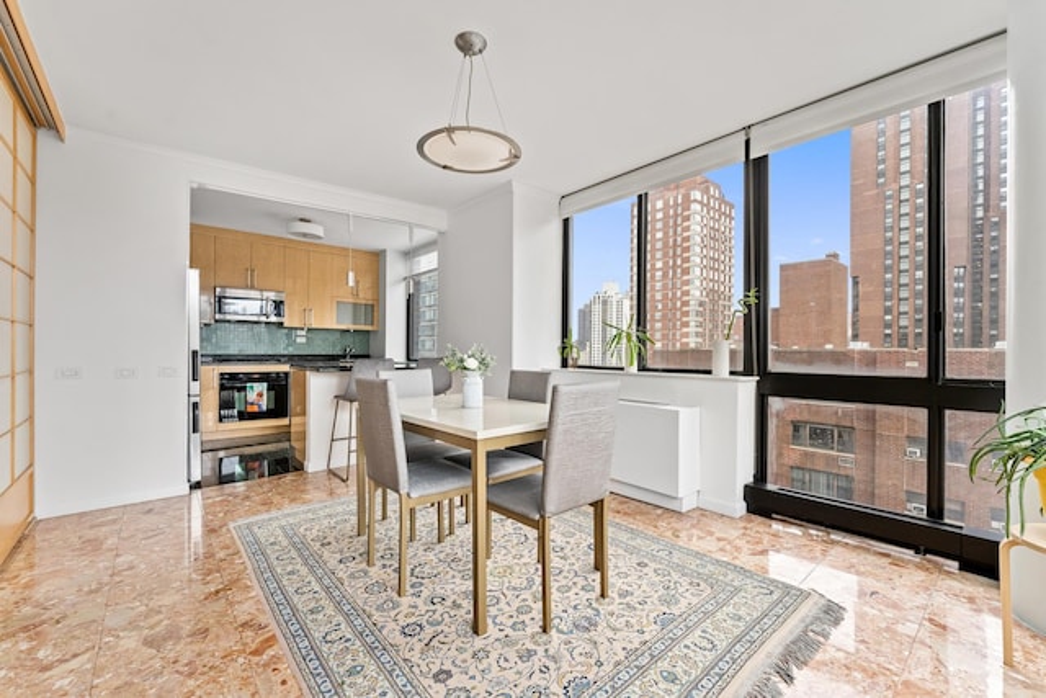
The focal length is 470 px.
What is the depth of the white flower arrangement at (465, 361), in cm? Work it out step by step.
Endpoints: (442, 356), (494, 361)
Physical size ≈ 28.3 cm
Size in pixels = √((494 - 442)² + (361 - 356)²) = 52 px
Distance from the camera = focal length · physical size / size in pixels = 470 · 28.3 / 52 = 255.8 cm
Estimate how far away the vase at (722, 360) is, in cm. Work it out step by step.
Endpoints: (721, 339), (721, 377)
Physical size ≈ 25.6 cm
Size in pixels = 377 - 339 = 38 px
Distance from the camera = focal length · physical size / size in pixels = 470 · 25.6 / 38 = 316.6 cm
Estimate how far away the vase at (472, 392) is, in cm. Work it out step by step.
Endpoints: (472, 371), (472, 408)
Physical size ≈ 20.3 cm
Size in pixels = 408 - 371 = 37 px
Distance from the camera = focal length · physical size / size in pixels = 470 · 20.3 / 37 = 257.9 cm
